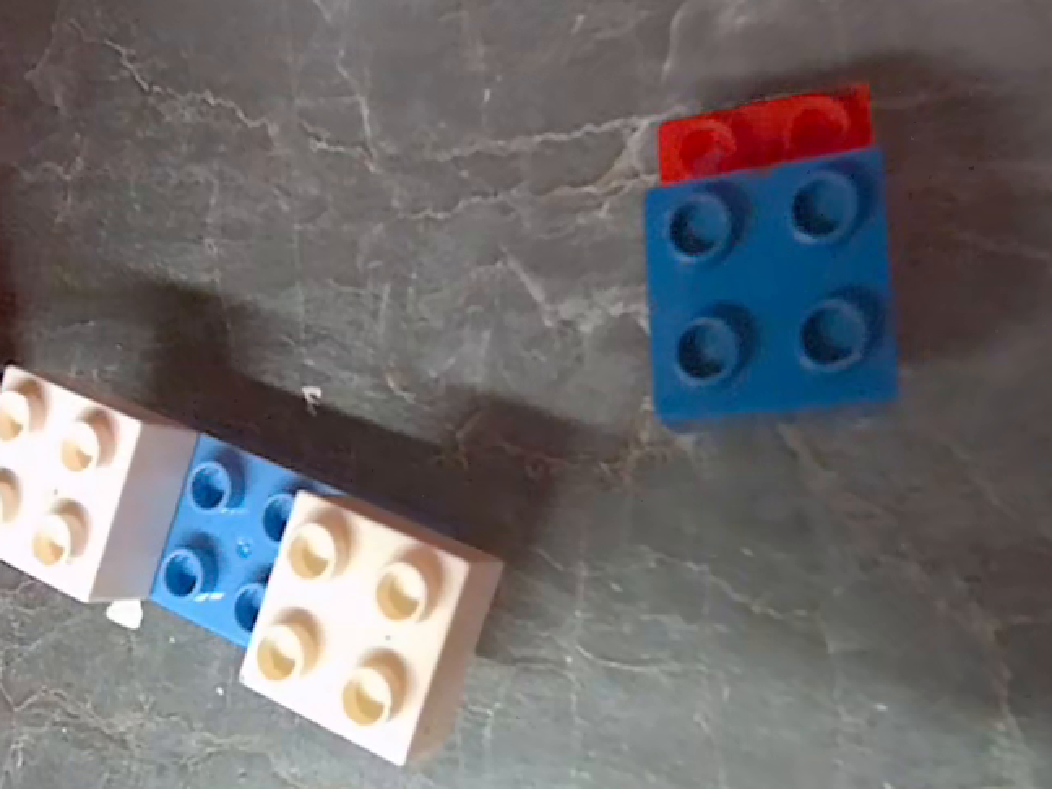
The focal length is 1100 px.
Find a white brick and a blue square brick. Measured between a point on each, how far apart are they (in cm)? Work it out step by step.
White brick: at (59, 481), depth ~ 19.4 cm
Blue square brick: at (768, 301), depth ~ 15.0 cm
Difference in the image plane ~ 11.3 cm
Depth difference = 19.4 - 15.0 = 4.4 cm
Straight-line distance = sqrt(difference in the image plane**2 + depth difference**2) = sqrt(11.3**2 + 4.4**2) = 12.1 cm
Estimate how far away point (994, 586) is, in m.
0.17
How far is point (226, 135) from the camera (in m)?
0.23
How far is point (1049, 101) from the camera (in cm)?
17.2
